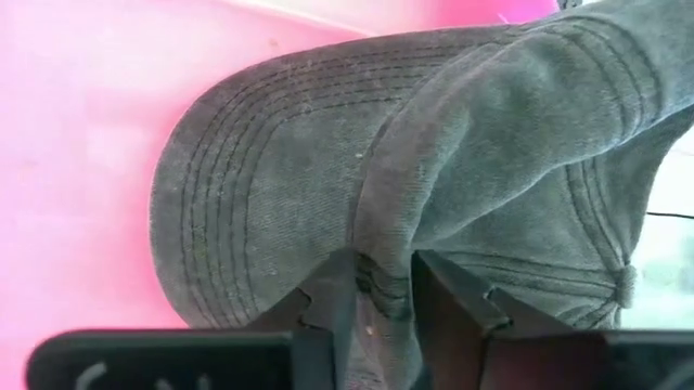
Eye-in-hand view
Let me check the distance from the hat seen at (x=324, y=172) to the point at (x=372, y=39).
Estimated: 5.2 centimetres.
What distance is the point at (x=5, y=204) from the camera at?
It's about 12.0 centimetres away.
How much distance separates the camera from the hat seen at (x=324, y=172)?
Roughly 11.6 centimetres.
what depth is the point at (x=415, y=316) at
It's roughly 9.7 centimetres from the lens.
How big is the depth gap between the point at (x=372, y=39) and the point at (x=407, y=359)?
2.8 centimetres farther.
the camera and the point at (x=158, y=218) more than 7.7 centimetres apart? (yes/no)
yes
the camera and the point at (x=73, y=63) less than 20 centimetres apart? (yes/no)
yes
